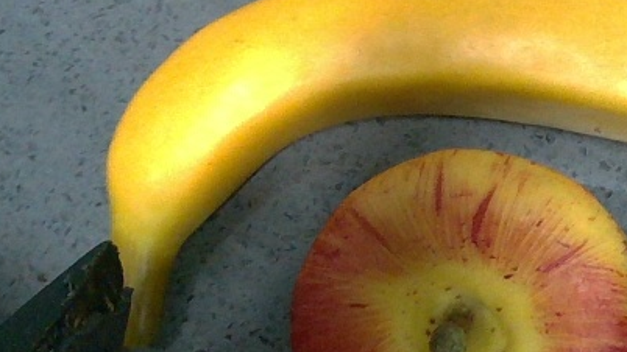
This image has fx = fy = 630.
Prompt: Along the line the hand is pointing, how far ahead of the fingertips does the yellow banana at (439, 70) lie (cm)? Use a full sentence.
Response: Moving straight along its axis, the tool tip reaches the level of the yellow banana at (439, 70) after 5.8 centimeters.

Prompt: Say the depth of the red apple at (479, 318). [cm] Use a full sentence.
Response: The red apple at (479, 318) lies at roughly 10.7 centimeters from the camera.

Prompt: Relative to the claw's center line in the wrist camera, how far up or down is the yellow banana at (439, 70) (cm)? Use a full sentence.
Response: Relative to where the jaws point in the wrist view, the yellow banana at (439, 70) is 0.4 centimeters up.

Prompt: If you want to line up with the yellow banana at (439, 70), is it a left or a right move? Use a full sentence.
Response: With the gripper as reference, the yellow banana at (439, 70) sits to the right.

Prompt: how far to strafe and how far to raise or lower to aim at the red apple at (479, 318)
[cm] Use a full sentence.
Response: Before approaching the red apple at (479, 318), the arm must first move 2.0 centimeters right and 1.4 centimeters down.

